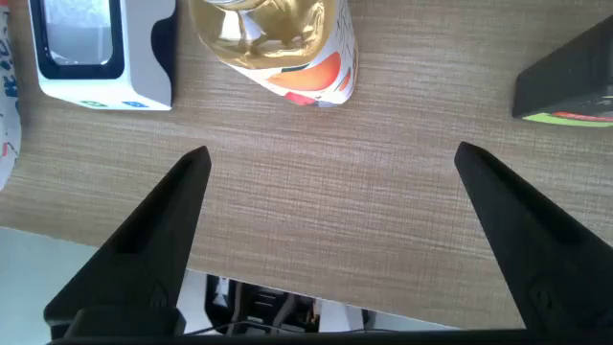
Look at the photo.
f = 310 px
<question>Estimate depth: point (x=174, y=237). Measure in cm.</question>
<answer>Its depth is about 9.1 centimetres.</answer>
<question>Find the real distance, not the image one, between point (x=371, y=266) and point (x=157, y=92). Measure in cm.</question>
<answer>Roughly 22.9 centimetres.</answer>
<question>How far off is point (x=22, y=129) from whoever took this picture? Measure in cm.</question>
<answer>It's 32.6 centimetres away.</answer>
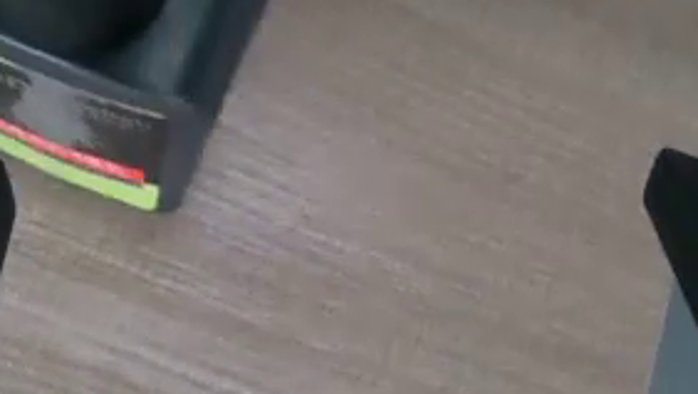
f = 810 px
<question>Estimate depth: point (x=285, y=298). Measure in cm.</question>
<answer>Its depth is about 22.9 centimetres.</answer>
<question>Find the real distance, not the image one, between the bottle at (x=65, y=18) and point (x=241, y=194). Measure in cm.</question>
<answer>Roughly 10.5 centimetres.</answer>
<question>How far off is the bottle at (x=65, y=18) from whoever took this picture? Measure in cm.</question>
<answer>It's 13.2 centimetres away.</answer>
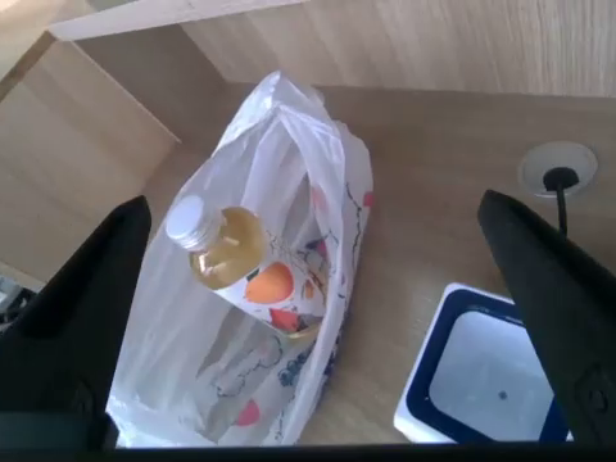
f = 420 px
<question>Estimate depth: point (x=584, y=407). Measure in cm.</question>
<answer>Its depth is about 8.3 centimetres.</answer>
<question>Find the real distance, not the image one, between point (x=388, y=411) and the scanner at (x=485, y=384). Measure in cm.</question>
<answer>Roughly 9.9 centimetres.</answer>
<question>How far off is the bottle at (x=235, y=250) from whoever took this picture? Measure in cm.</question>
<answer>It's 30.4 centimetres away.</answer>
